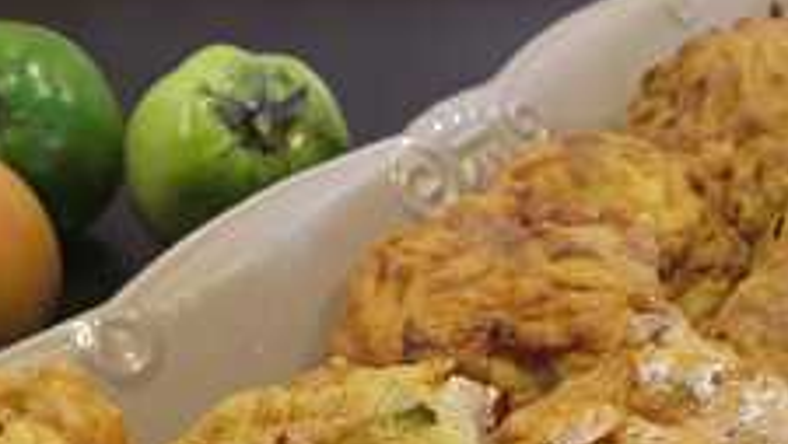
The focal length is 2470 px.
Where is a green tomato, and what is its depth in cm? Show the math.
Location: (225, 134)
Edges: (127, 183), (323, 85)
Size in the image = sqrt((323 - 127)^2 + (183 - 85)^2) = 219 px
Physical size: about 5.1 cm
Distance = focal length * physical size / size in the image = 2470 * 5.1 / 219 = 57.5 cm
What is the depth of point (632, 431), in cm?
42.0
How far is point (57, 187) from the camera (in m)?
0.576
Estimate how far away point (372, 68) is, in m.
0.689
